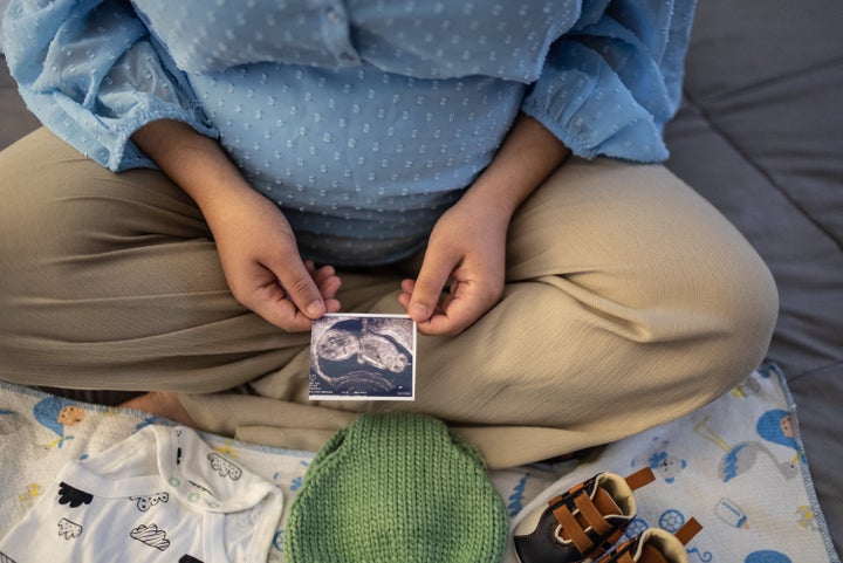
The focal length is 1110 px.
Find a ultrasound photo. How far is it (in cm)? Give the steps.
Pixel: (363, 357)
Endpoints: (310, 359), (415, 355)
Size in the image = √((415 − 310)² + (359 − 355)²) = 105 px
True size ≈ 10.0 cm
Depth = focal length × true size / size in the image = 1110 × 10.0 / 105 = 105.7 cm
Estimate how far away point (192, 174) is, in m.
1.089
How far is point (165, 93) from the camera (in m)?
1.066
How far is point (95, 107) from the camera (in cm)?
106.3
